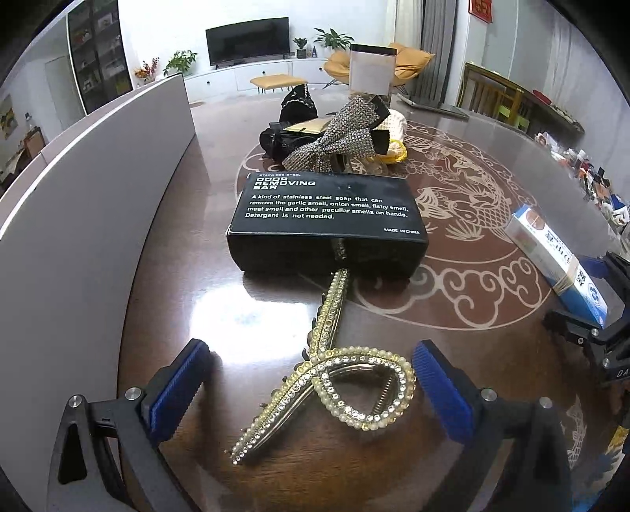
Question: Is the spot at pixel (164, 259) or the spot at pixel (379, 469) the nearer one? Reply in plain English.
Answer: Looks like the spot at pixel (379, 469).

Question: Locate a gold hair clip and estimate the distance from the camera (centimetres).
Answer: (327, 378), 10 cm

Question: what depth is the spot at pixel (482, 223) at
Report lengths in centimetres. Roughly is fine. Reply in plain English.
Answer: Roughly 18 cm from the viewpoint.

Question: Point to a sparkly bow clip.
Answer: (337, 138)

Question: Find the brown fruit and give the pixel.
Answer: I can't answer that: there isn't a brown fruit in the photo.

